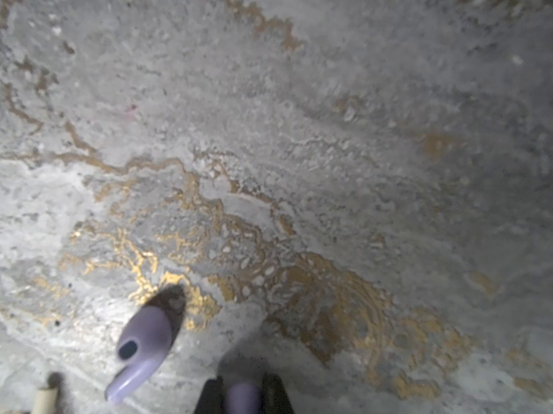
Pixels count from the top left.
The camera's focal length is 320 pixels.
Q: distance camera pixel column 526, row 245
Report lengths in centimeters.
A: 9.5 centimeters
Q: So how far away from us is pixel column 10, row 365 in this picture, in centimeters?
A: 9.3 centimeters
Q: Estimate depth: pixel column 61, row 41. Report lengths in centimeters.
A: 8.5 centimeters
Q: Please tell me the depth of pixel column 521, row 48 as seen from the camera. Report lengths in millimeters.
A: 90 millimeters
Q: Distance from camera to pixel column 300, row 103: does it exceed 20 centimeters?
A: no
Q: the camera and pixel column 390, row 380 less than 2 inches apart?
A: no
